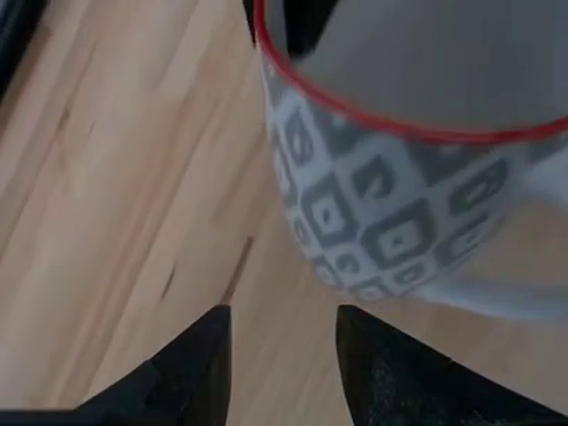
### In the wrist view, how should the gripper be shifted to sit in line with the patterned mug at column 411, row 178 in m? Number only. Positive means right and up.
(0.02, 0.04)

